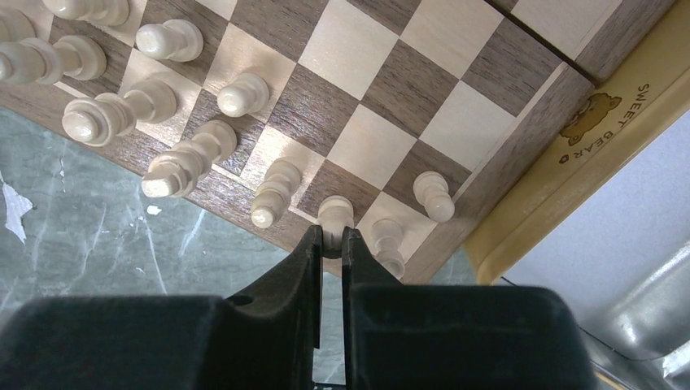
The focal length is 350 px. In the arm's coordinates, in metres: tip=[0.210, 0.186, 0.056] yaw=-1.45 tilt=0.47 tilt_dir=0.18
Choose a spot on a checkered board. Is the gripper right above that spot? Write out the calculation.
Checkered board: at (417, 88)
Spot straight below the gripper: (340, 216)
Error right in the picture ~ 0.033 m
Error up in the picture ~ 0.057 m
Picture right, in the arm's axes = (cos(yaw), sin(yaw)) = (cos(-1.45), sin(-1.45)) = (0.121, -0.993)
Picture up, in the arm's axes = (-sin(yaw), cos(yaw)) = (0.993, 0.121)
Move = error right * picture right + error up * picture up = 0.033 * (0.121, -0.993) + 0.057 * (0.993, 0.121) = (0.061, -0.026) m
Target = tip + move = (0.210, 0.186) + (0.061, -0.026) = (0.271, 0.160) m
Distance to move = sqrt(0.061**2 + (-0.026)**2) = 0.066 m
Lined up (within 0.02 m)? 0.066 >= 0.02, so no
